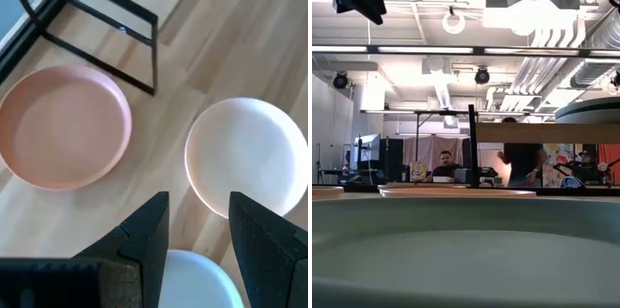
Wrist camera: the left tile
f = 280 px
> Quick sanity check: is the peach plate near [247, 167] closer than 0.42 m to the end effector tips?
A. No B. Yes
B.
